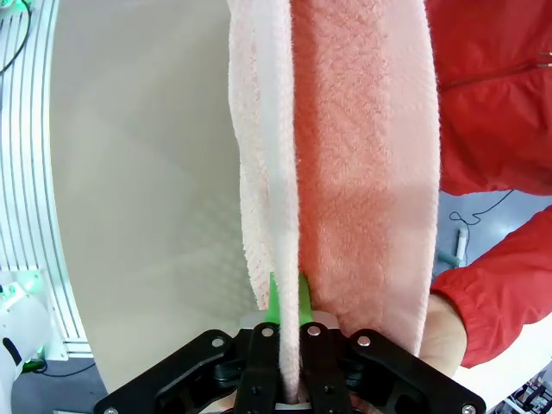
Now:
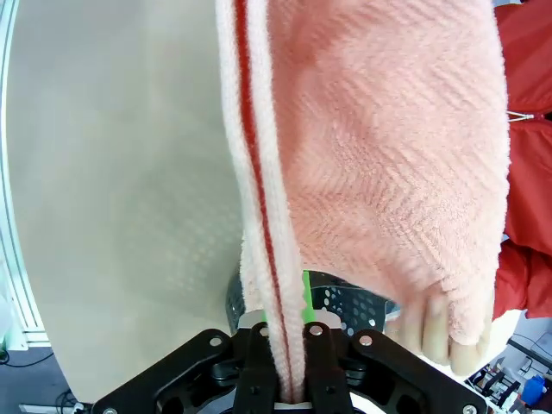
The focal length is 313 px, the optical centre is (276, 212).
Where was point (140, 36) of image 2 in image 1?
[191, 39]
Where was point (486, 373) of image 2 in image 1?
[528, 387]
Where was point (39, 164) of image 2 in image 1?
[85, 171]
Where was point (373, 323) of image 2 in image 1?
hidden
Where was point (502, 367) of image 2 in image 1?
[543, 381]
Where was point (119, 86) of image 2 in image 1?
[171, 91]
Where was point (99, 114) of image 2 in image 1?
[151, 119]
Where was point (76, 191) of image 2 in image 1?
[126, 200]
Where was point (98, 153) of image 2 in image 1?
[150, 160]
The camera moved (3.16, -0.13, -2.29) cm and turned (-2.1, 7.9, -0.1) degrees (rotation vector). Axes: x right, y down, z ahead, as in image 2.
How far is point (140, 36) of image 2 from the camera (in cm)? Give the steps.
Same point in image 1: (191, 39)
Lens distortion: too large to triangulate
Depth by eye: about 41.6 cm
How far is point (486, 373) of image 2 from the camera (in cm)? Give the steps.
Same point in image 1: (528, 387)
Lens distortion: too large to triangulate
Depth by eye: about 294.2 cm
